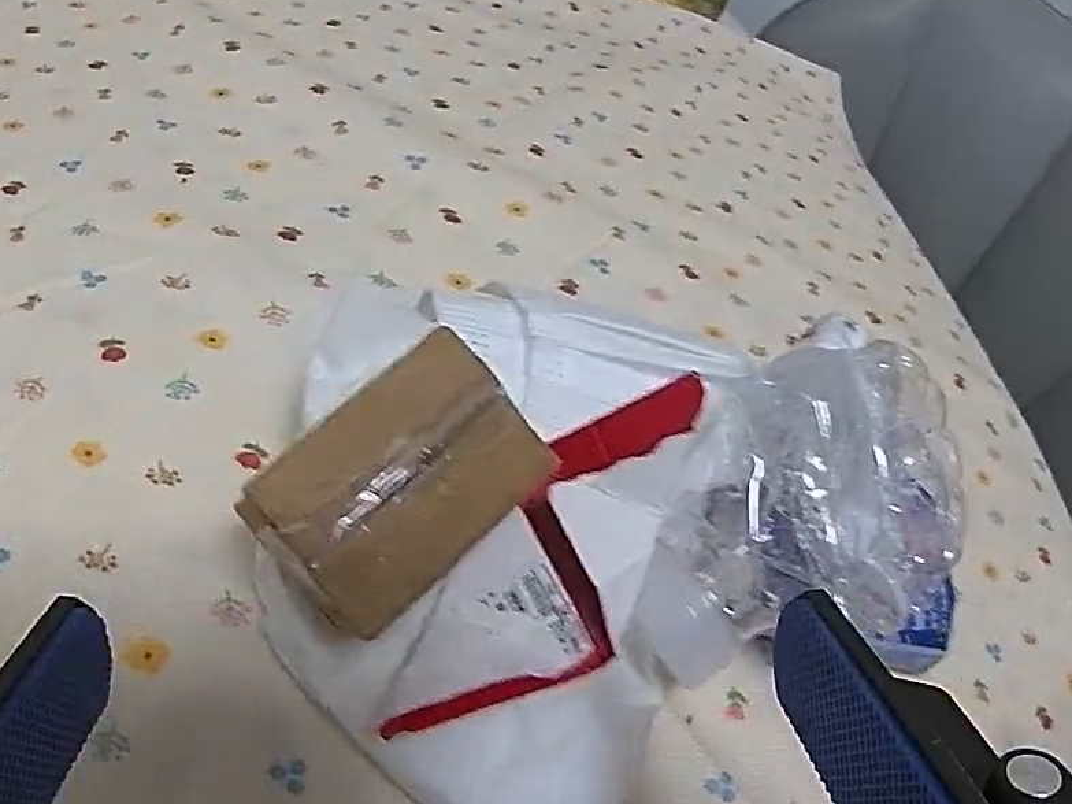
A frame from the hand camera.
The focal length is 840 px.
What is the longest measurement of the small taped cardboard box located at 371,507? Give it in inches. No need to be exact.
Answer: 2 in
